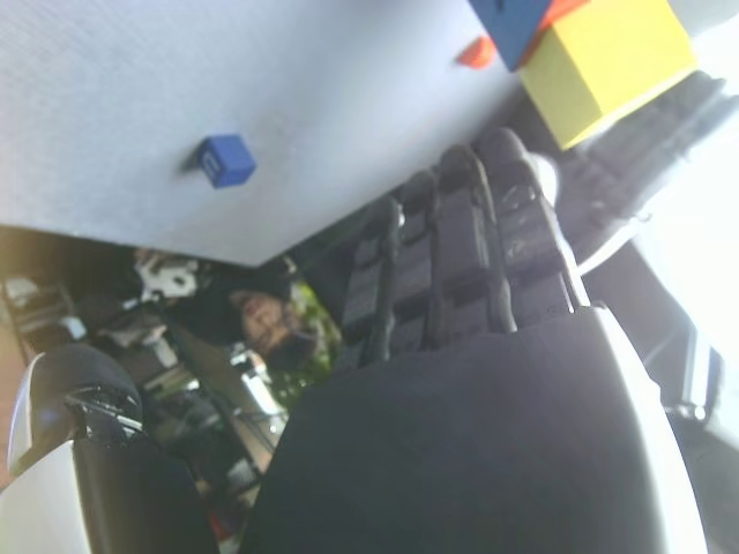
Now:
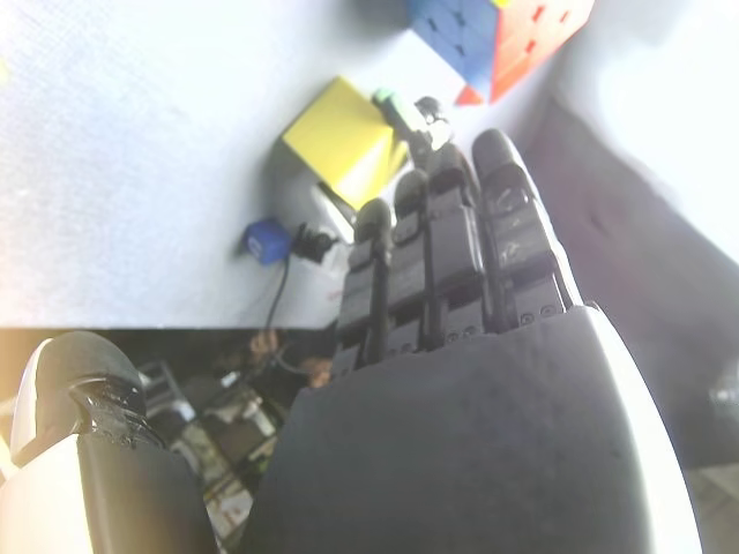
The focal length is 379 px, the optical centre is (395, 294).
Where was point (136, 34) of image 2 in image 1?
out of view
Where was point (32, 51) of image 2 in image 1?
out of view
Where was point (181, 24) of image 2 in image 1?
out of view
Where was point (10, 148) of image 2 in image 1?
out of view
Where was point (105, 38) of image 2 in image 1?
out of view
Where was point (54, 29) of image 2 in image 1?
out of view
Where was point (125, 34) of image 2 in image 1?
out of view
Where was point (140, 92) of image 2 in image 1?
out of view
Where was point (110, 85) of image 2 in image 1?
out of view
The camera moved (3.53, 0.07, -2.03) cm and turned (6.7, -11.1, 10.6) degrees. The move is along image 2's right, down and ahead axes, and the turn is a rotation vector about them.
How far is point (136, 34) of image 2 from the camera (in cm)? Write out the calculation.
In image 1: out of view, so can't triangulate
Depth by eye ≈ 18.6 cm
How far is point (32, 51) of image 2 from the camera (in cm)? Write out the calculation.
In image 1: out of view, so can't triangulate
Depth by eye ≈ 16.0 cm
